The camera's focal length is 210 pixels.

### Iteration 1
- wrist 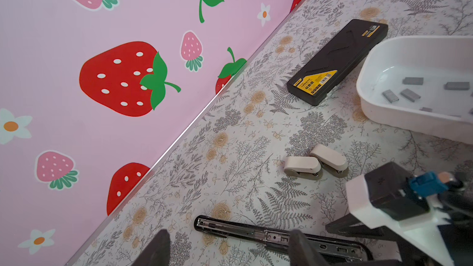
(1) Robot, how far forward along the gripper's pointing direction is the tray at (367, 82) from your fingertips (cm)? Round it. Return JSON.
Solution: {"value_cm": 33}

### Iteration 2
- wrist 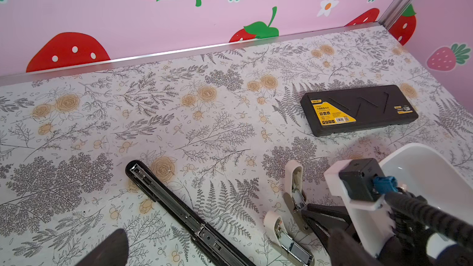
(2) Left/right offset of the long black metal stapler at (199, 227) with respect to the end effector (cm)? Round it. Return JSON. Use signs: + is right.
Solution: {"right_cm": -4}
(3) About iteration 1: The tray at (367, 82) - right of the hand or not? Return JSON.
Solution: {"value": true}
